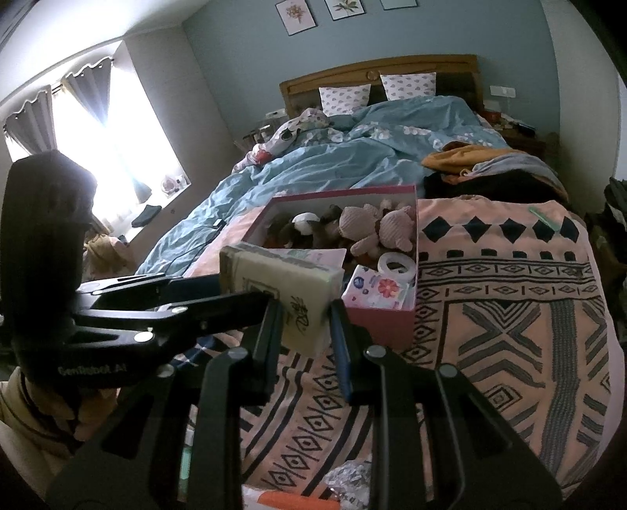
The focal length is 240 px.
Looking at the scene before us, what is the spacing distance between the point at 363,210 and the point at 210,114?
2.779 metres

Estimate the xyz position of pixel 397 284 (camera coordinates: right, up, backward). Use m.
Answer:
(0.118, -0.049, -0.287)

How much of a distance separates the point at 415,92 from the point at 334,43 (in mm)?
897

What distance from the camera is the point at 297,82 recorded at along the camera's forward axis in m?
1.860

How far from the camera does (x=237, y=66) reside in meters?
2.016

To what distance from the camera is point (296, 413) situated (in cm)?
26.4

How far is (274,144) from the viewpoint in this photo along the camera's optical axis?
1268 millimetres

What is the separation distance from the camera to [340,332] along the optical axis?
9.1 centimetres

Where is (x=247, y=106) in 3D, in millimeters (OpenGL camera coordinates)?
(-643, 1561, -2339)

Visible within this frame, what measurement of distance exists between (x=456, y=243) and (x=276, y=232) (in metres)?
0.333

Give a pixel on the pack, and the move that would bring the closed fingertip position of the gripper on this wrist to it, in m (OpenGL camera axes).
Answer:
[282,286], offset (-0.012, 0.016, 0.009)

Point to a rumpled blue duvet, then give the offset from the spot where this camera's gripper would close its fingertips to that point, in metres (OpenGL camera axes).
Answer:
(353, 157), offset (0.204, 0.405, -0.819)

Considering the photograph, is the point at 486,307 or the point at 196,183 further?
the point at 196,183

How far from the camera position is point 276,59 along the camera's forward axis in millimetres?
1852

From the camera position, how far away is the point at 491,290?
0.282 m

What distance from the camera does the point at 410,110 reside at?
3.886ft

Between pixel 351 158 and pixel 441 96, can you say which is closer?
pixel 351 158

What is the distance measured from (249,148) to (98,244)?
1.841 metres

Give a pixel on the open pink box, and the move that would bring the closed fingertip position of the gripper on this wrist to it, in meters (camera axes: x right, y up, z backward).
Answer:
(384, 318), offset (0.084, -0.040, -0.108)
